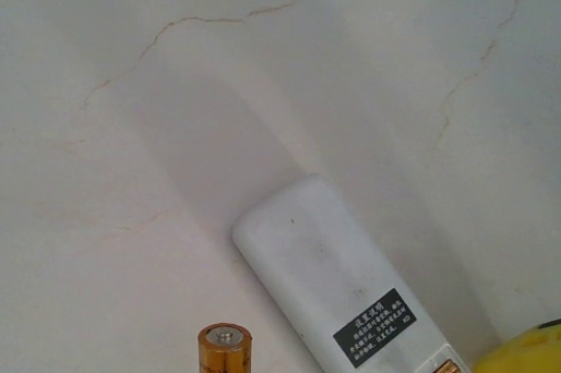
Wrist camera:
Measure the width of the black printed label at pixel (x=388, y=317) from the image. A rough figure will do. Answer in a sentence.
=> The real-world width of the black printed label at pixel (x=388, y=317) is close to 16 mm.
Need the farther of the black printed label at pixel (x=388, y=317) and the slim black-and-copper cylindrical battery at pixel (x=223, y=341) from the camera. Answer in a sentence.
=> Between the black printed label at pixel (x=388, y=317) and the slim black-and-copper cylindrical battery at pixel (x=223, y=341), the more distant from the lens is the black printed label.
